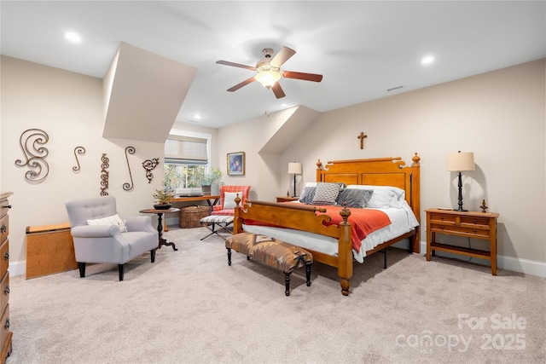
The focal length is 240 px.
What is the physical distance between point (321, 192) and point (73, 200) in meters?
3.47

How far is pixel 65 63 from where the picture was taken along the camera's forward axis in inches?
121

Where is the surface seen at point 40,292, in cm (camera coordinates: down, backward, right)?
(114, -244, -240)

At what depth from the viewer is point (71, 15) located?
2.17m

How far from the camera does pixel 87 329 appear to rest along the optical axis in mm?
1854

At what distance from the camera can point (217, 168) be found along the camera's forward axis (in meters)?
6.82

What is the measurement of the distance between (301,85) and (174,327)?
140 inches

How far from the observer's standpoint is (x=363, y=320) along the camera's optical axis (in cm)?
197

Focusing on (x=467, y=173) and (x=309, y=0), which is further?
(x=467, y=173)

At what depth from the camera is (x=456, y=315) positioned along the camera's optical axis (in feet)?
6.73

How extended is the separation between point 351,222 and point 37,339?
9.21ft

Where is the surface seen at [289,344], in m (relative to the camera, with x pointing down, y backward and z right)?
(1.17, -1.69, 0.12)

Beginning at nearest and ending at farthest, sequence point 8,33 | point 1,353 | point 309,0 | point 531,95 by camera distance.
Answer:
point 1,353 → point 309,0 → point 8,33 → point 531,95

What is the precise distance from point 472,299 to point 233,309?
7.62 ft

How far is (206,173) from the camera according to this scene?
6.79m

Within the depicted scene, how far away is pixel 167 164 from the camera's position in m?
6.05

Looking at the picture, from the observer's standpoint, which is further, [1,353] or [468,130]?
[468,130]

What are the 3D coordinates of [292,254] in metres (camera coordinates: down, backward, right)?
(0.74, -2.41, 0.20)

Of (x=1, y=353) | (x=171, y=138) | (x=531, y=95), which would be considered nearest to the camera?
(x=1, y=353)

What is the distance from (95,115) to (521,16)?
16.8 ft

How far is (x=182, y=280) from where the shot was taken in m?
2.73

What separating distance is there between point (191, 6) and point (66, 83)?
250cm
